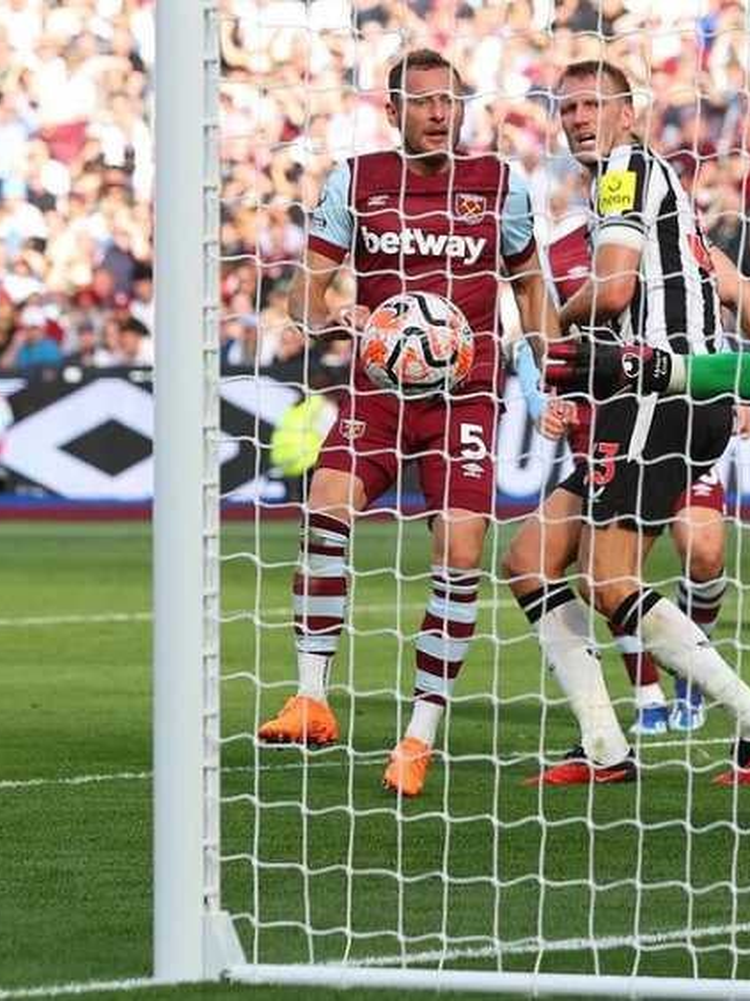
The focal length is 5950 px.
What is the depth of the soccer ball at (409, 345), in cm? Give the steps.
Edge pixels: (357, 347), (475, 347)
Actual size ≈ 32.9 cm
Size in the image = 475 - 357 = 118 px
Distance = focal length × actual size / size in the image = 5950 × 32.9 / 118 = 1658.9 cm
